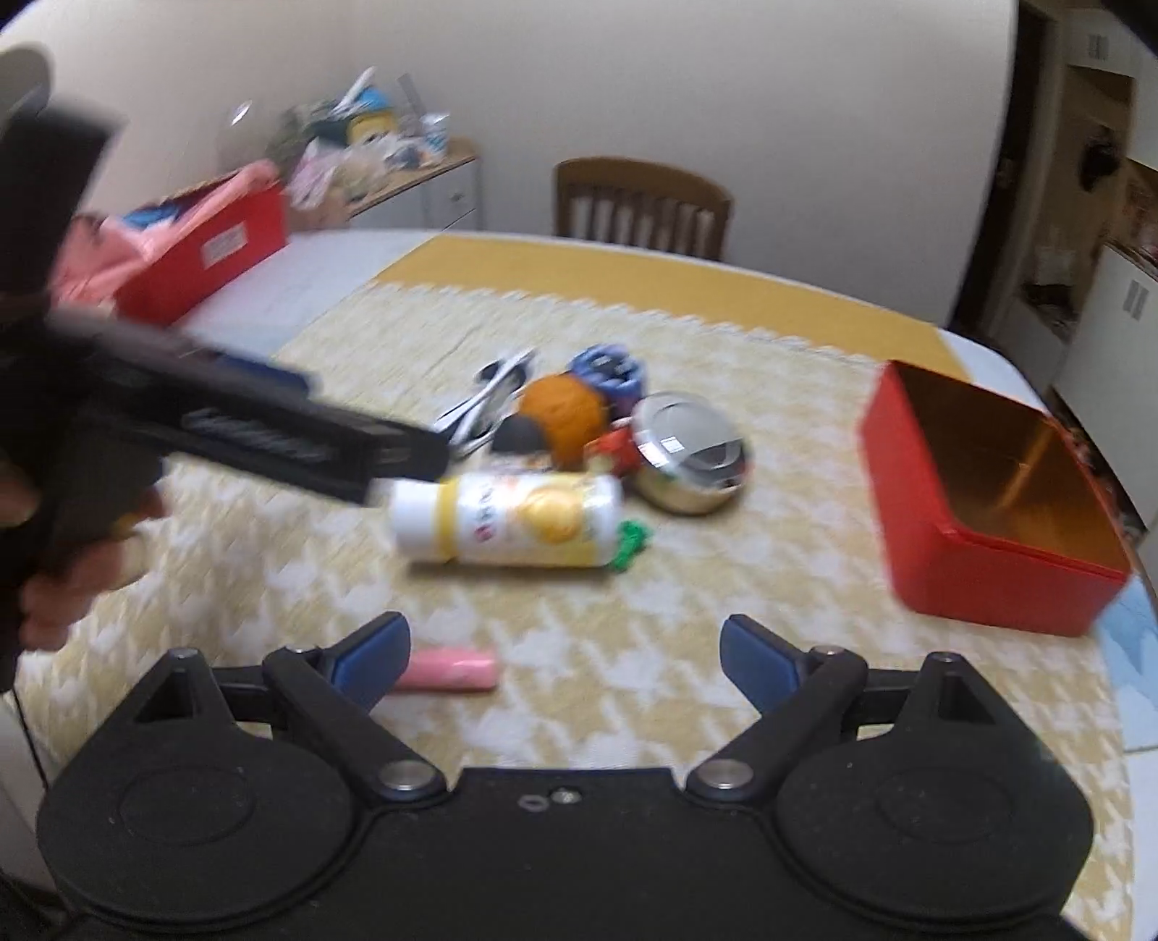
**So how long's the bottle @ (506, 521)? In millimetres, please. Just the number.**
110

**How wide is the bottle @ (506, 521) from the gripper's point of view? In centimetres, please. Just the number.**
4.8

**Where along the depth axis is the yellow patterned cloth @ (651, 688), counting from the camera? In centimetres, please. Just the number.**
22.5

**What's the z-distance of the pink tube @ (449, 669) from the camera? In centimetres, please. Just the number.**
21.3

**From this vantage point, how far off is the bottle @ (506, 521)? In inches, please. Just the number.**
9.5

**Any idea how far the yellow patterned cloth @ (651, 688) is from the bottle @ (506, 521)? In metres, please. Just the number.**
0.099

